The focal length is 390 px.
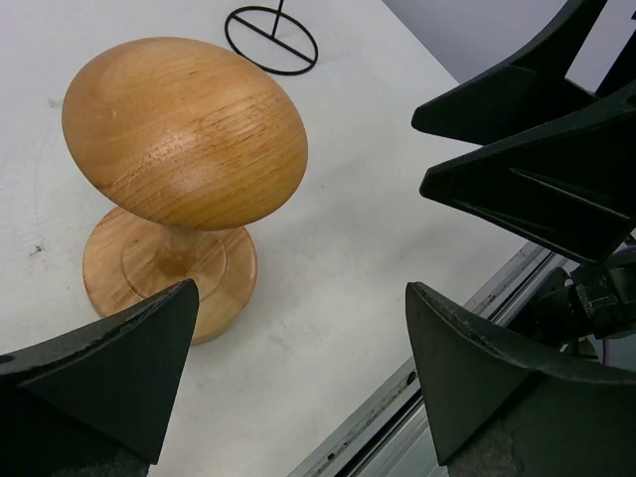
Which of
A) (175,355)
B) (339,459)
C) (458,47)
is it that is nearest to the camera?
(175,355)

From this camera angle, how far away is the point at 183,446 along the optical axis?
315mm

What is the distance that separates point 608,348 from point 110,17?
2.583 ft

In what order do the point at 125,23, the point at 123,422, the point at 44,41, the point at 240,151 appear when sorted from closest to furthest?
1. the point at 123,422
2. the point at 240,151
3. the point at 44,41
4. the point at 125,23

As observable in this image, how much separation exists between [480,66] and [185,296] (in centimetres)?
79.9

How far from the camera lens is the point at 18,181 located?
363 millimetres

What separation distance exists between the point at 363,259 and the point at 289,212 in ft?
0.337

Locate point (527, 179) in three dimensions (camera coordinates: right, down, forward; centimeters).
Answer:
(8.7, -2.6, 16.0)

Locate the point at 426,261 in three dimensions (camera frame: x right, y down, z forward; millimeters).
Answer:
(141, 24, 495)

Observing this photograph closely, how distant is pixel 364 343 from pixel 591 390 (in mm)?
375

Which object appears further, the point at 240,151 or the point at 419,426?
the point at 419,426

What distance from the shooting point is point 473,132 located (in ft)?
0.825

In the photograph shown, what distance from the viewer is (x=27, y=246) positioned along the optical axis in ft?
1.118

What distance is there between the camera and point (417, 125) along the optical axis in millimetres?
254

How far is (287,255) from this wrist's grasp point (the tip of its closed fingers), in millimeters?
280

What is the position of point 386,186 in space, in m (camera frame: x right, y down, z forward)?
(0.095, -0.077, 0.530)

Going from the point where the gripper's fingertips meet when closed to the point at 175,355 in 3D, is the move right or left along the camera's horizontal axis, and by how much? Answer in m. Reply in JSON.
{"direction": "left", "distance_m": 0.040}

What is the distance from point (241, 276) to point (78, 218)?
16.5 centimetres

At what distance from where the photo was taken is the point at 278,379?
1.202 feet

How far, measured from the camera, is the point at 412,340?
0.140 metres

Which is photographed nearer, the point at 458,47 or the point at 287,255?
the point at 287,255

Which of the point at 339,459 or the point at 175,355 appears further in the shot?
the point at 339,459

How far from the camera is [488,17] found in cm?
69.7

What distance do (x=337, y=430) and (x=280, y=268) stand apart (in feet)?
0.551

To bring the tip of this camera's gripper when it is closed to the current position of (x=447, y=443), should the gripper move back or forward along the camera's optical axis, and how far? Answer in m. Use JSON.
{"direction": "back", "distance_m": 0.047}

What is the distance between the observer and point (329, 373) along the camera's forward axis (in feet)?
1.267

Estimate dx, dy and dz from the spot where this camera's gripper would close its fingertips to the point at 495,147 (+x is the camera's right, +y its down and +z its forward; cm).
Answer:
(7.9, -5.7, 1.2)
